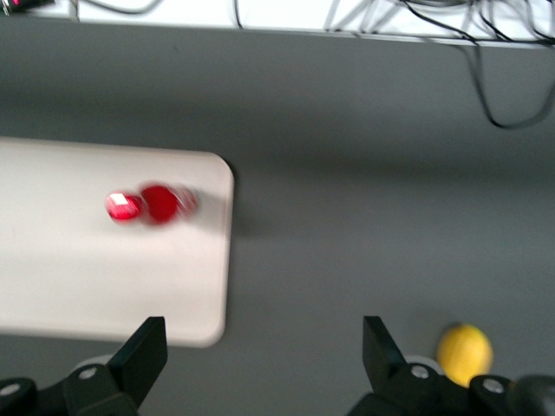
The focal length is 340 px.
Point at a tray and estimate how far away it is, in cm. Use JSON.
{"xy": [87, 277], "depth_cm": 47.0}
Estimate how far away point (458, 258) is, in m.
0.480
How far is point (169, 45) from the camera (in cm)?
46.8
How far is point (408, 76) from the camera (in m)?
0.475
